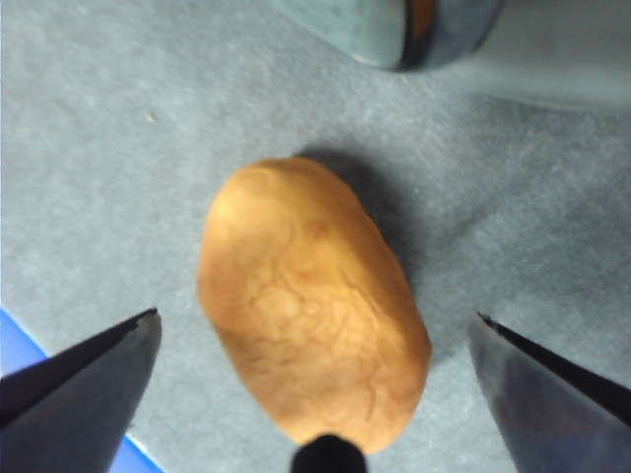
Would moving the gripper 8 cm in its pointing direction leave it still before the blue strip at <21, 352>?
No

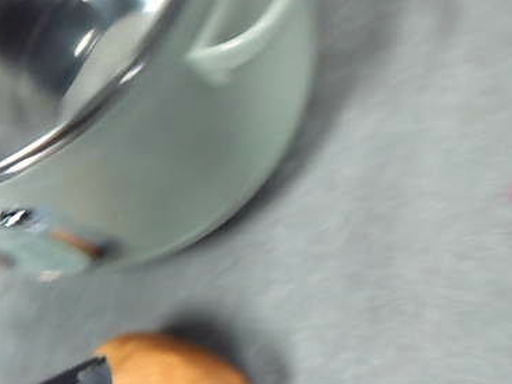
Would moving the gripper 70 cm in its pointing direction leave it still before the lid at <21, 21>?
No

